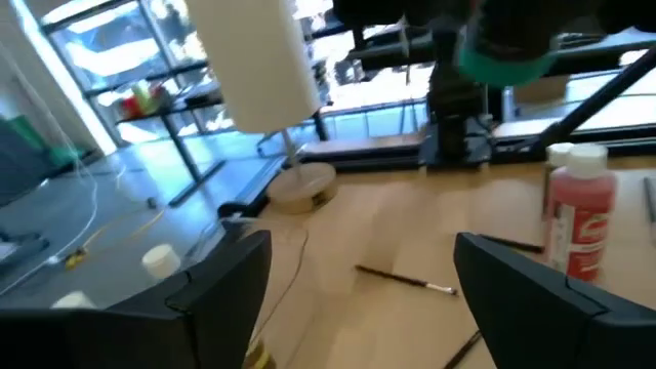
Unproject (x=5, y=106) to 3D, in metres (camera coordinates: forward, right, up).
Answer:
(3.840, -3.799, 0.954)

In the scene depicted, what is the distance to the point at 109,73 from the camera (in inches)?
154.27

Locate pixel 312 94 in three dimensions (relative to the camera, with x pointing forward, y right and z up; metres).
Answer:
(0.554, -0.032, 0.155)

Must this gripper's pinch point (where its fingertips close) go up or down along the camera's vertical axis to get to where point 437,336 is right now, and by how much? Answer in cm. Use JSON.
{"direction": "down", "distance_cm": 13.9}

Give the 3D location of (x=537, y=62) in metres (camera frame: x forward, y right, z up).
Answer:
(0.109, 0.068, 0.042)

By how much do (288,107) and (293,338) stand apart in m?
0.34

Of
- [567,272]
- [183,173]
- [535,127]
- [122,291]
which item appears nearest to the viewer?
[567,272]

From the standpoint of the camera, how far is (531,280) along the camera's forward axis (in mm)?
71

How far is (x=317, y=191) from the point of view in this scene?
2.016 ft

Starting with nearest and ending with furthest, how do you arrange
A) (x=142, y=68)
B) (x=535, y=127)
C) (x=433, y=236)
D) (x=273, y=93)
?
(x=433, y=236), (x=273, y=93), (x=535, y=127), (x=142, y=68)

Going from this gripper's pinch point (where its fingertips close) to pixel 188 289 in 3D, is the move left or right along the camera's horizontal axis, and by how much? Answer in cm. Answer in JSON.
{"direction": "left", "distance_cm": 3.9}

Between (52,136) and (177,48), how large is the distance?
2113 mm

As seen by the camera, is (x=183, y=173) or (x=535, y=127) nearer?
(x=535, y=127)

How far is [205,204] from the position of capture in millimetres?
2618

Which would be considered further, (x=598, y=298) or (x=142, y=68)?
(x=142, y=68)

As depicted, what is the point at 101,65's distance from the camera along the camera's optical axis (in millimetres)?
3877

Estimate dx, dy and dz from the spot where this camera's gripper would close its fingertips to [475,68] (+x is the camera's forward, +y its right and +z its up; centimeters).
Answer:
(0.9, 4.1, 6.2)

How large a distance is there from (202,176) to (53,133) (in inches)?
101.90

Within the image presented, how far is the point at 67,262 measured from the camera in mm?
2378

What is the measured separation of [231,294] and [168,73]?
4.27 metres

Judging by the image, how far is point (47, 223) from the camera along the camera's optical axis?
3072 millimetres

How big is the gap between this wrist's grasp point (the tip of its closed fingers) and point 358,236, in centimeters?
42.1

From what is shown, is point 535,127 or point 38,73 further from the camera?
point 38,73

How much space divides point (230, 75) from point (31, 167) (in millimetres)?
4865

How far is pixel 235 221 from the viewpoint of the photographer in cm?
62.5

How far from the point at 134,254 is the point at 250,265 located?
257.5 centimetres

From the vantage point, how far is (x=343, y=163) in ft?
2.38
